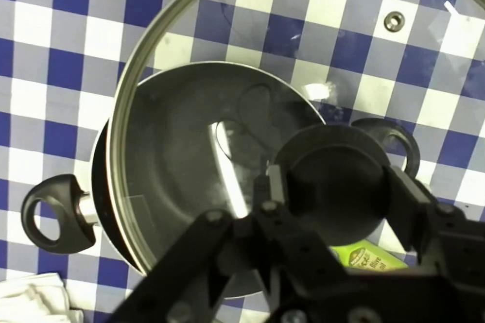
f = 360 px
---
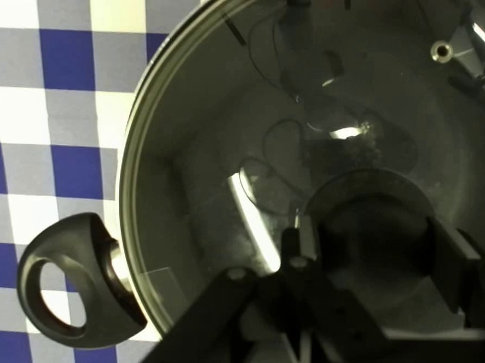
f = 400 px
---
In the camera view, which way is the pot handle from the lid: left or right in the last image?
Left.
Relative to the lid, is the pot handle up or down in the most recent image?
Down.
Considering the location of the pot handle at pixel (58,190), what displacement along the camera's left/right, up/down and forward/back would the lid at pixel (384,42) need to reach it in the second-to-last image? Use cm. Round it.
Left 34 centimeters, then down 16 centimeters, then back 7 centimeters.
